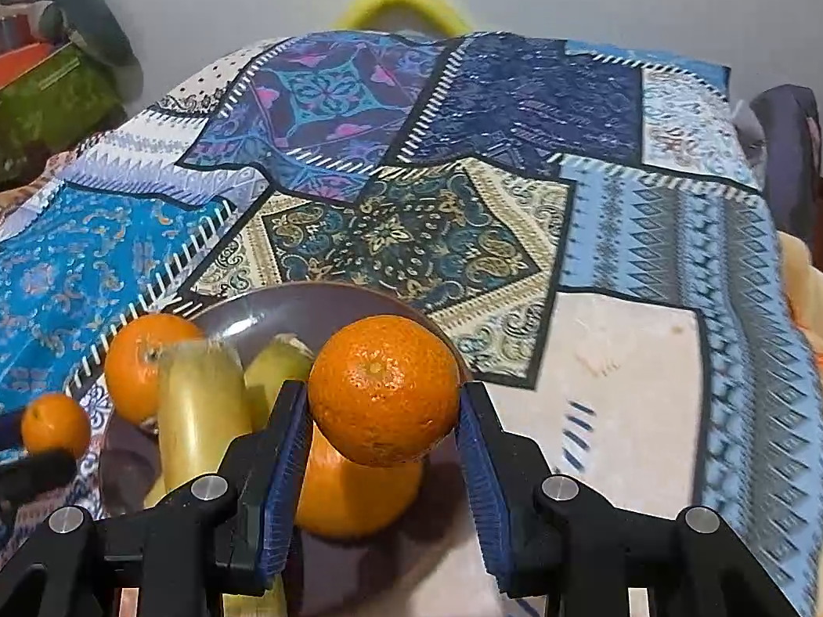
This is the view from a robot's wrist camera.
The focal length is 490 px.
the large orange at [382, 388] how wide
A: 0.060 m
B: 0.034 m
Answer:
B
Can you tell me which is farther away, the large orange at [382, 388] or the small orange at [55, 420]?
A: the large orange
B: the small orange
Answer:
B
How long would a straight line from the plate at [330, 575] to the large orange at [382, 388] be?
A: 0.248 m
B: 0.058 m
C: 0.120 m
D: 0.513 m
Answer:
C
